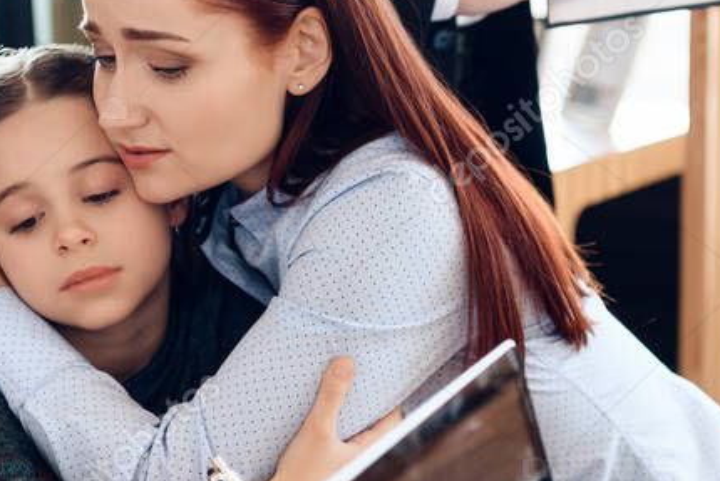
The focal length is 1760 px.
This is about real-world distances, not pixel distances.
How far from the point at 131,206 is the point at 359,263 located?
22cm

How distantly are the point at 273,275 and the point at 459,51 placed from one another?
1.86ft

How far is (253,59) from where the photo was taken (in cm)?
145

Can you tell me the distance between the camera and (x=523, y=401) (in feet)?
3.03

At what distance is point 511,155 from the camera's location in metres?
1.98

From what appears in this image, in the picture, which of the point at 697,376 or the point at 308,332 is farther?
the point at 697,376

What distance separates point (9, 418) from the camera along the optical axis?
1.41 m

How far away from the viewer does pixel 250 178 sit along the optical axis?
1.53 metres

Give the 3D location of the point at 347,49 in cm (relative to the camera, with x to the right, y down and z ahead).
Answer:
(-1, -16, 148)

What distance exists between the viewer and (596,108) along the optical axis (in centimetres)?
329

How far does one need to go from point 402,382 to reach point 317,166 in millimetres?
223

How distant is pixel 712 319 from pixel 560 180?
0.51 m

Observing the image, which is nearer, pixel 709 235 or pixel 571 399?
pixel 571 399

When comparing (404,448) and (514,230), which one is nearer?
(404,448)

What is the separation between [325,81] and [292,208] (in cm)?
12

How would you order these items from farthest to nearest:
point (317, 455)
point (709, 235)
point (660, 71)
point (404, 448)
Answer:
point (660, 71), point (709, 235), point (317, 455), point (404, 448)

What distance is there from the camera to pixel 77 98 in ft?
4.88

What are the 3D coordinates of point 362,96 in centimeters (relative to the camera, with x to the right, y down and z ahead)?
(0, -12, 149)

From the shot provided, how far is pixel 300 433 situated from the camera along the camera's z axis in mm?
1301

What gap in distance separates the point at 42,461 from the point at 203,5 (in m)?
0.39

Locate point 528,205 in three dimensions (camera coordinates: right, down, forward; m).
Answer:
(0.14, -0.03, 1.46)

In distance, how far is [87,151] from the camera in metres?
1.46

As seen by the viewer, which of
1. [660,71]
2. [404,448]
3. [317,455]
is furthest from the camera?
[660,71]
